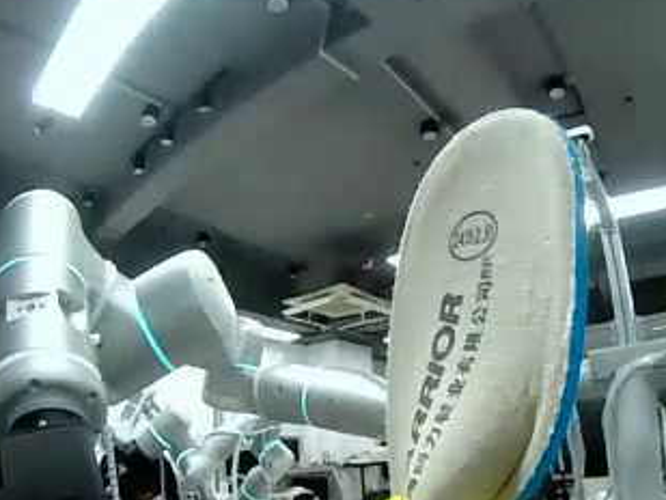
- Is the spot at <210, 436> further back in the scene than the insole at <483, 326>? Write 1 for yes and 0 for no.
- 1
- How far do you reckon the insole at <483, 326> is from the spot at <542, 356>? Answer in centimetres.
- 1.6 cm.
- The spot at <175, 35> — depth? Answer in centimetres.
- 262.4 cm.
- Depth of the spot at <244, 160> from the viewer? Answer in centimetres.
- 376.2 cm.
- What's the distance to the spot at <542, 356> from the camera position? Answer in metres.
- 0.079 m.
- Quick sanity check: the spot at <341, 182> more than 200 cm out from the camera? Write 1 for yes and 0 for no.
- 1
